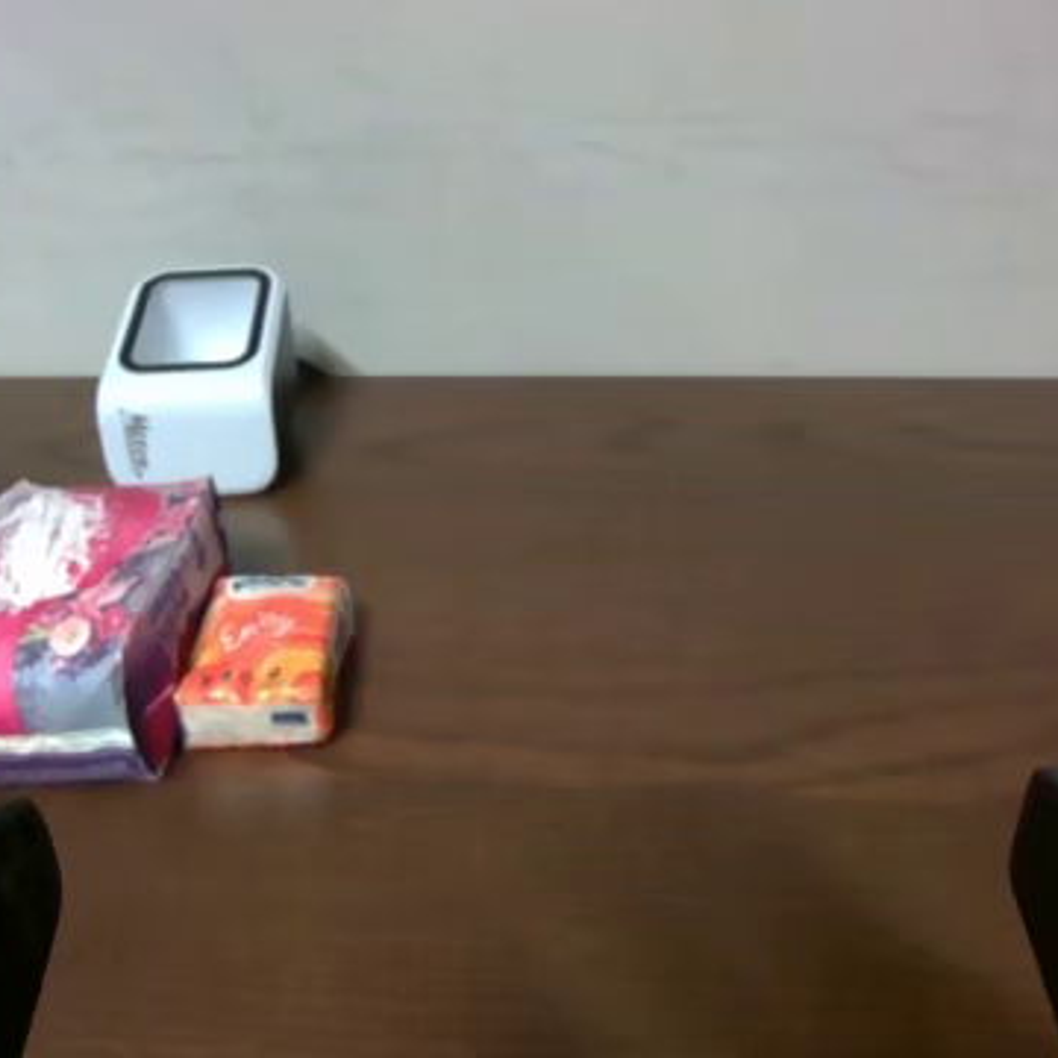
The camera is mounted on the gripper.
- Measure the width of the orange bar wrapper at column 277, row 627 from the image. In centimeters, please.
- about 5.2cm
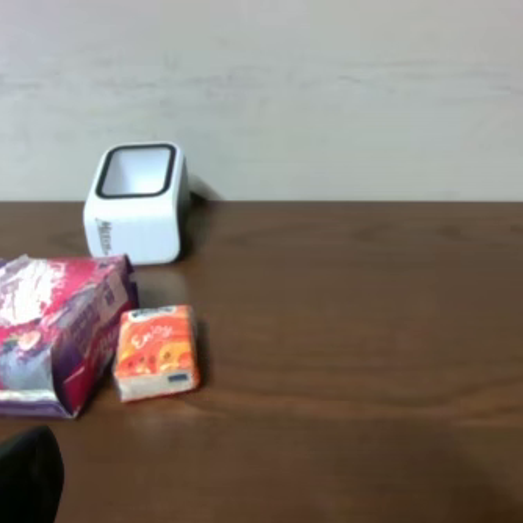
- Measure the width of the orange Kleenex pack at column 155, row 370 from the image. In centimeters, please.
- about 5.1cm
